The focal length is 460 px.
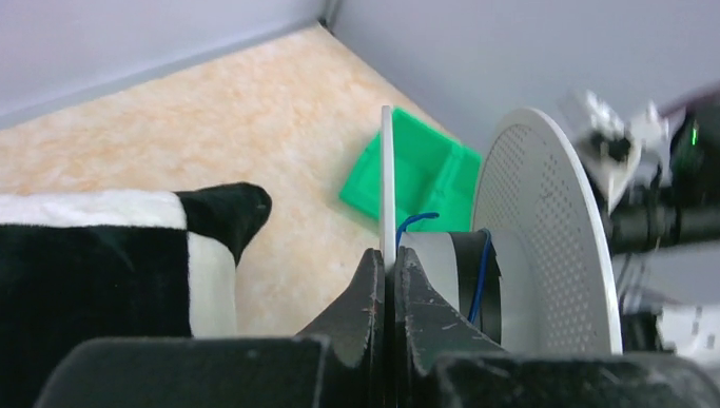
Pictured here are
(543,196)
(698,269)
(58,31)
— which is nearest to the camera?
(543,196)

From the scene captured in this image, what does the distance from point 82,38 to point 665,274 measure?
100.4cm

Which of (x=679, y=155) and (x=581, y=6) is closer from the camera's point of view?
(x=679, y=155)

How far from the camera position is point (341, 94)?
2.694ft

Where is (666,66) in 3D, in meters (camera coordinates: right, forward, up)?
(0.455, 0.637, 0.203)

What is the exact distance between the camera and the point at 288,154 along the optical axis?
0.697 meters

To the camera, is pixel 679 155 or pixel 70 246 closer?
pixel 679 155

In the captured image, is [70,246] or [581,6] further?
[581,6]

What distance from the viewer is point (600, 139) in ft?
0.932

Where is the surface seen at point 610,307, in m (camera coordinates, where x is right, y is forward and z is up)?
(0.073, 0.127, -0.030)

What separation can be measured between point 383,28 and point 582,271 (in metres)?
0.857

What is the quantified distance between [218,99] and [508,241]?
2.027ft

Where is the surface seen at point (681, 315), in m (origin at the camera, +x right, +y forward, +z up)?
(0.372, 0.498, -0.129)

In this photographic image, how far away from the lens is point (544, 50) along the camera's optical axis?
2.417 feet

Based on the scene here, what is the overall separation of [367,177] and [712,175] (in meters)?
0.484

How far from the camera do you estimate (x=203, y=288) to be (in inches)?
14.61

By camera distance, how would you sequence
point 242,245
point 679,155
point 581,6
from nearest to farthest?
point 679,155, point 242,245, point 581,6

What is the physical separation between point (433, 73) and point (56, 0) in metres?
0.607

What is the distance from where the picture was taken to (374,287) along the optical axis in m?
0.106

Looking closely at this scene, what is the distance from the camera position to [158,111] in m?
0.667

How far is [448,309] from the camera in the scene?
0.305ft

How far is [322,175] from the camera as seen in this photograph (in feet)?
2.276

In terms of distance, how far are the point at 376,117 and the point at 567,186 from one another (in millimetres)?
676
